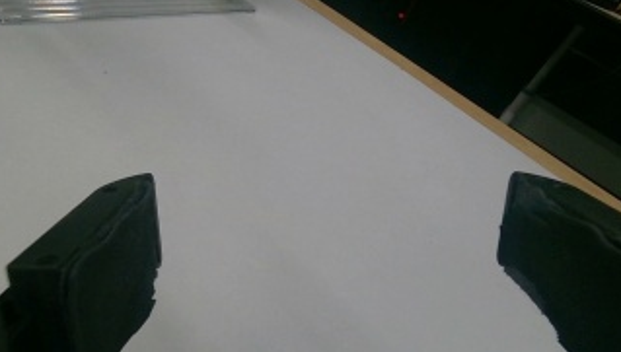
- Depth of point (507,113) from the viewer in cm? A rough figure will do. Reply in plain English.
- Point (507,113) appears at a camera distance of 165 cm.
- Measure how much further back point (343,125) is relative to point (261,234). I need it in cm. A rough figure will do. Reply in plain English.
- Point (343,125) is more remote from the camera than point (261,234) by 11 cm.
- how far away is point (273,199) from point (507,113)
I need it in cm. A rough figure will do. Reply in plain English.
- The distance of point (507,113) from point (273,199) is about 163 cm.
